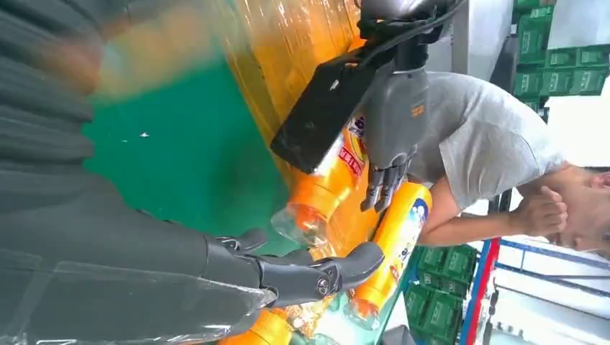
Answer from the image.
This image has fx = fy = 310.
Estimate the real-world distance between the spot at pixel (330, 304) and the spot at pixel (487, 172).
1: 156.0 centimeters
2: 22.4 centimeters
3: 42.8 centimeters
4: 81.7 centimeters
3
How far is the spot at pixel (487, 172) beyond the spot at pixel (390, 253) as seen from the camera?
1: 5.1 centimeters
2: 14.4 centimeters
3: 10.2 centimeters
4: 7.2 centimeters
2
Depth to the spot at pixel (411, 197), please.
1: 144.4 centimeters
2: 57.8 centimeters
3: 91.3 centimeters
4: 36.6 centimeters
2
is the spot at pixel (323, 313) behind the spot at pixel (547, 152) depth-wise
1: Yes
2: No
2
